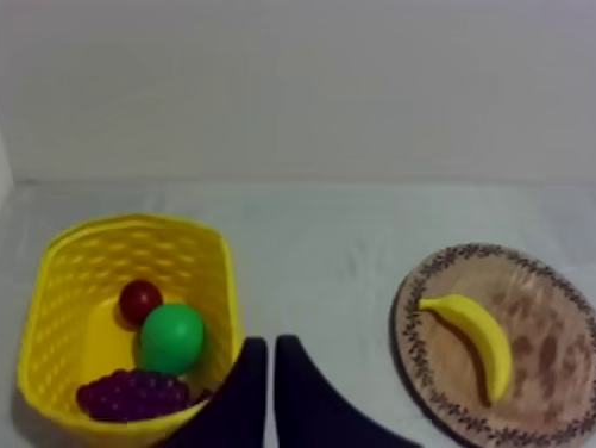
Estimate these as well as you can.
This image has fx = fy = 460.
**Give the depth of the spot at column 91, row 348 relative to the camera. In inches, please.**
Roughly 17.6in from the viewpoint.

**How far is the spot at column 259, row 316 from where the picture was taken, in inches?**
The camera is 20.8in from the spot at column 259, row 316.

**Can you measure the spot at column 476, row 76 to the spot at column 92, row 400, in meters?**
Just about 0.656m.

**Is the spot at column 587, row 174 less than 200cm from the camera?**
Yes.

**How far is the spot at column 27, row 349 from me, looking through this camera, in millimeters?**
Estimated at 329mm.

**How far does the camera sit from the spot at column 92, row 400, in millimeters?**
365mm from the camera.

